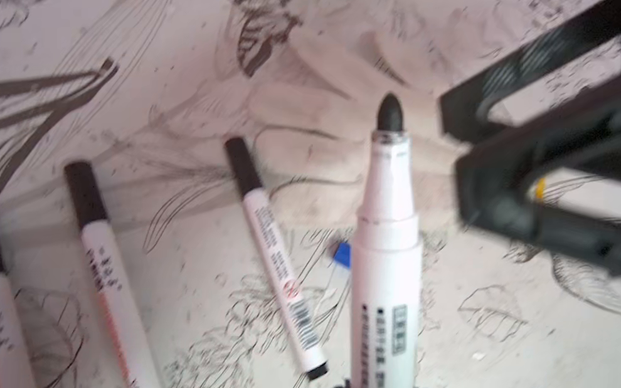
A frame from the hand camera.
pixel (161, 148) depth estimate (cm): 27
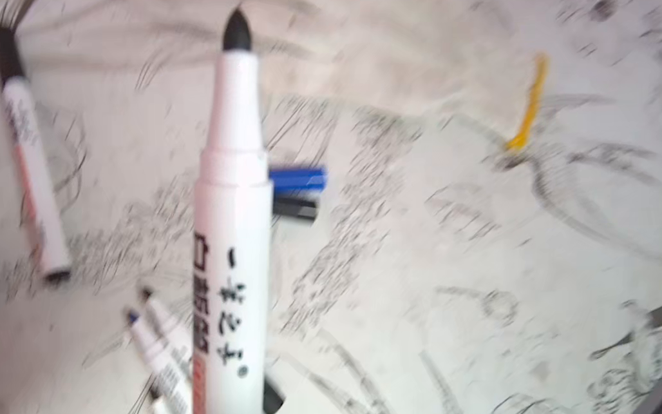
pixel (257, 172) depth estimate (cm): 7
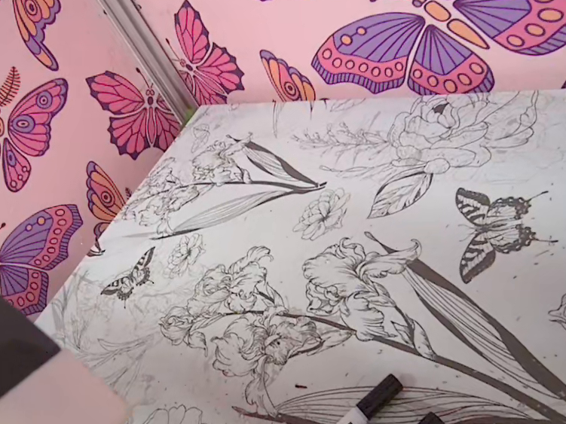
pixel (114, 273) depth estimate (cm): 65
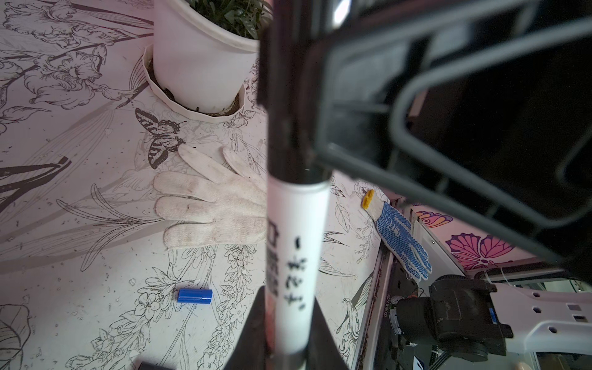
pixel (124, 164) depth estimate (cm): 25
